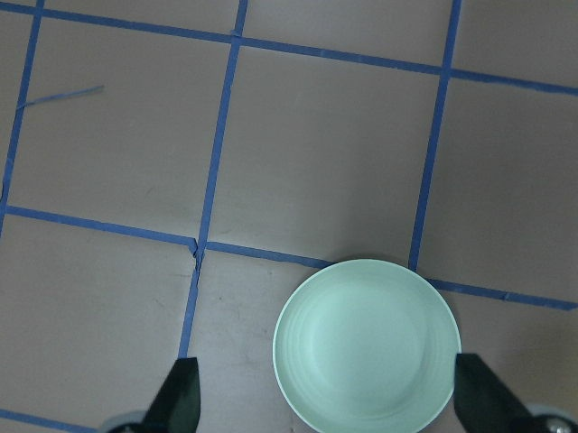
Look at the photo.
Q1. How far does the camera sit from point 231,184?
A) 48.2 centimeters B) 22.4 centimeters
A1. A

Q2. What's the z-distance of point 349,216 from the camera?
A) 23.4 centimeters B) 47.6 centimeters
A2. B

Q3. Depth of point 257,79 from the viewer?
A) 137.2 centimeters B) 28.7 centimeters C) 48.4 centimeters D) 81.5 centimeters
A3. C

